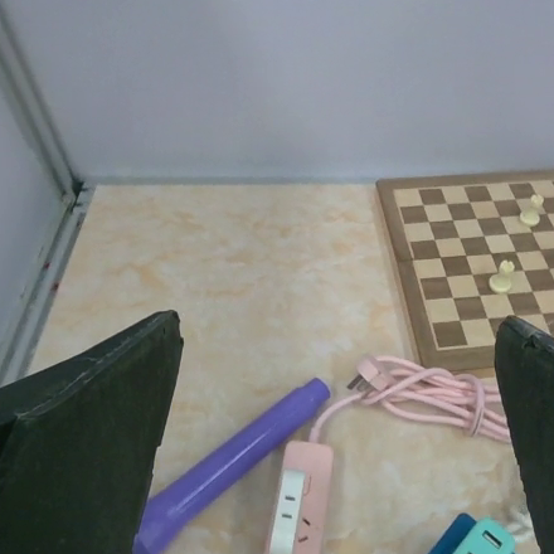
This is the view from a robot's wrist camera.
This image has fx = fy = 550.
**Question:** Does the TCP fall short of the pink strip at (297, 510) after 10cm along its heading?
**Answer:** No.

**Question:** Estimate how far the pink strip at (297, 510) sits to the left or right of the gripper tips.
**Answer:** About 0.03m left.

